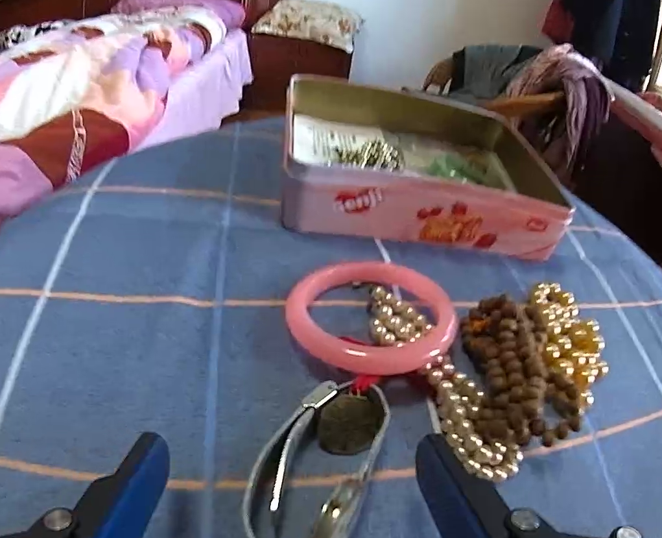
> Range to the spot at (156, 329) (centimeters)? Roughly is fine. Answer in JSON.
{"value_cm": 16}
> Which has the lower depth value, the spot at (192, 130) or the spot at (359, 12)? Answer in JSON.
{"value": "spot at (192, 130)"}
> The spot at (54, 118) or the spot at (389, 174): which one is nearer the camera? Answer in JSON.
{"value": "spot at (389, 174)"}
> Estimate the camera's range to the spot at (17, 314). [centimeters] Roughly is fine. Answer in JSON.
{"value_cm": 15}
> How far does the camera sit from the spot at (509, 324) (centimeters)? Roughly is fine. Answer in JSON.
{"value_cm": 17}
